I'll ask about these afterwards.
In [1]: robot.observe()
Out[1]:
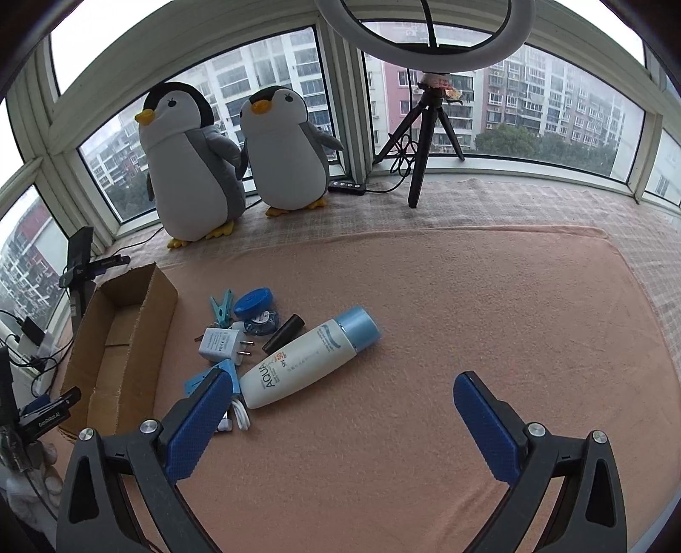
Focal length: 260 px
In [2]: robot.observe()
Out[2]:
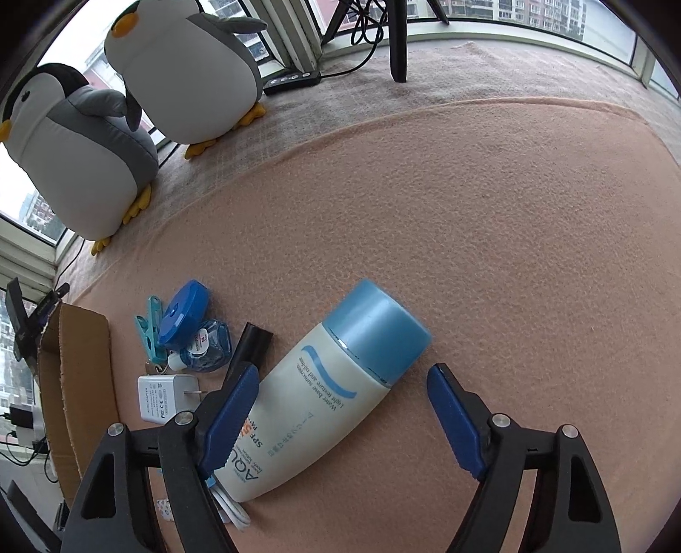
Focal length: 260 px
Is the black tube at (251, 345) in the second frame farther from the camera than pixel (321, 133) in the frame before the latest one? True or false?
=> False.
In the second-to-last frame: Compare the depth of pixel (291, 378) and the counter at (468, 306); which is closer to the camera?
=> pixel (291, 378)
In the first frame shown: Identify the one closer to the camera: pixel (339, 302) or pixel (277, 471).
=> pixel (277, 471)
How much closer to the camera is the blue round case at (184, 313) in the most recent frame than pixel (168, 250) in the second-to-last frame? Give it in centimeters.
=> 29.6
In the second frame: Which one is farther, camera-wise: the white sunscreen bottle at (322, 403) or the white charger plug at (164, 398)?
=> white charger plug
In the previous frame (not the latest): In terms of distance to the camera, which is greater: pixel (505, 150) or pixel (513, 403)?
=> pixel (505, 150)
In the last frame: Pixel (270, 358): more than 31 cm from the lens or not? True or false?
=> False.
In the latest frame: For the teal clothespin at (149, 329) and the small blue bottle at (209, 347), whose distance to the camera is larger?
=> teal clothespin
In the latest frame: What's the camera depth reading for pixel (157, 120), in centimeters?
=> 17.3
